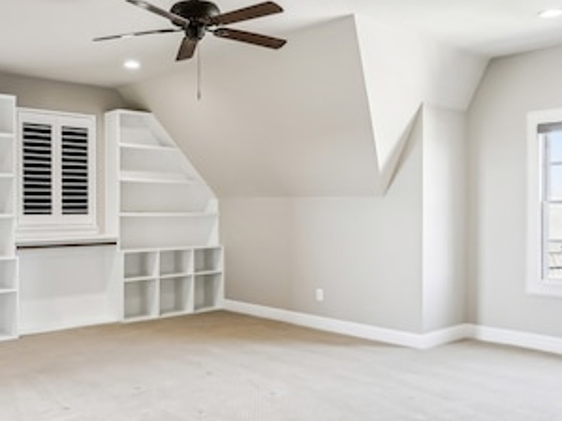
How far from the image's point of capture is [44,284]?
6.12m

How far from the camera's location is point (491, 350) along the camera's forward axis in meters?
5.65

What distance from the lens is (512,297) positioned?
5901 mm

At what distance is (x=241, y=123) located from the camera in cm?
622

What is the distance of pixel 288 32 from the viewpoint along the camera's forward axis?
4.82 meters

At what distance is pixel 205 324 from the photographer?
651cm

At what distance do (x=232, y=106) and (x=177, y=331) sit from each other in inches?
91.4

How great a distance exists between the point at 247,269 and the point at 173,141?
1721 millimetres

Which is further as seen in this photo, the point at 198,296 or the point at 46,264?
the point at 198,296

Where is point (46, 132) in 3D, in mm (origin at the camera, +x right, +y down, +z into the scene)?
(-2472, -821, 6190)

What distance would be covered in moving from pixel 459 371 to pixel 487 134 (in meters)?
2.30

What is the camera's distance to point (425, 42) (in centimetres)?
519

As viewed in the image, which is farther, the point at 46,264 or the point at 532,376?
the point at 46,264

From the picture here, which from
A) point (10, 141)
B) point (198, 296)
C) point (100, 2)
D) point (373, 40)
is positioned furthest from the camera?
point (198, 296)

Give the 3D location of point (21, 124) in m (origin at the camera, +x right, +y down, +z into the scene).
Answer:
(-2.65, -0.87, 5.98)

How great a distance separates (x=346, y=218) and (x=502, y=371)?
1.98m

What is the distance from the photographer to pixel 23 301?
5.97 metres

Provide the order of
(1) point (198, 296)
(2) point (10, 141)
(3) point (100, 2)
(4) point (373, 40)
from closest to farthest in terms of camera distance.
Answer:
(3) point (100, 2) → (4) point (373, 40) → (2) point (10, 141) → (1) point (198, 296)

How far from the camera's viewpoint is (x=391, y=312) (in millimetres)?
5847

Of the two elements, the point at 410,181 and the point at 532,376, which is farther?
the point at 410,181

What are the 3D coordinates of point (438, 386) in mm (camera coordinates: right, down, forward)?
(1086, 1231, 4523)

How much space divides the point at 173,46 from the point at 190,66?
0.65m

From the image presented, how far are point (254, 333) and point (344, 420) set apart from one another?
242cm
